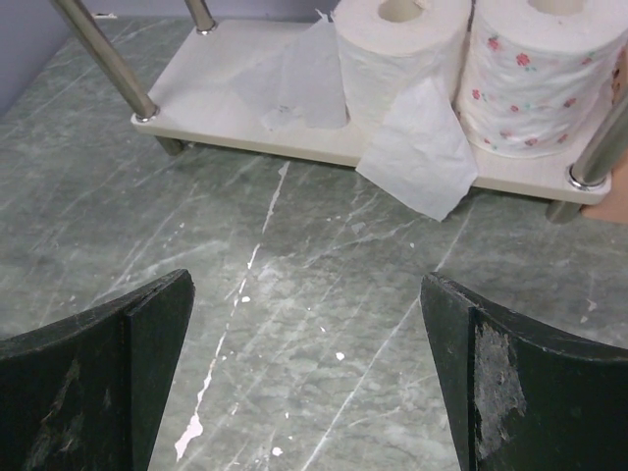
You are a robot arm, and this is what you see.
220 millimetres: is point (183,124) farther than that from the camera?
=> Yes.
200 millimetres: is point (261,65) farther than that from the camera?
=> Yes.
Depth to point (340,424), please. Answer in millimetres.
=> Around 324 millimetres.
